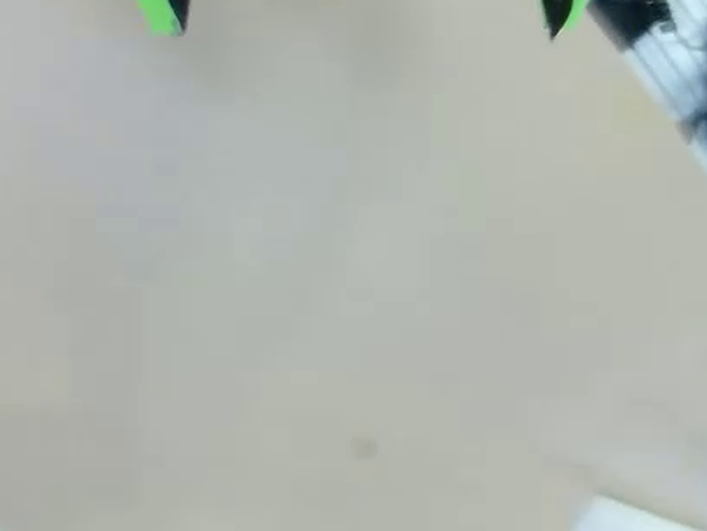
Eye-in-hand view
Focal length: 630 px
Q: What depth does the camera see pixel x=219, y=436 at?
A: 43.9 centimeters
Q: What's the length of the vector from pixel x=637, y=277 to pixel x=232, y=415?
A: 33.6 centimeters
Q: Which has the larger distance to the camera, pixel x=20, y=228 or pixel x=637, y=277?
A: Pixel x=637, y=277
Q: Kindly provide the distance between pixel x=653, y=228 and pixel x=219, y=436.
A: 37.4 centimeters
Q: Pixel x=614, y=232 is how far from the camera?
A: 46.9 centimeters
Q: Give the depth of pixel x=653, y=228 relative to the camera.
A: 47.8 centimeters
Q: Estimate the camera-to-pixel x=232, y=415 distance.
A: 43.7 centimeters
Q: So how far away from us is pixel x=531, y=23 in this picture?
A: 41.1 centimeters
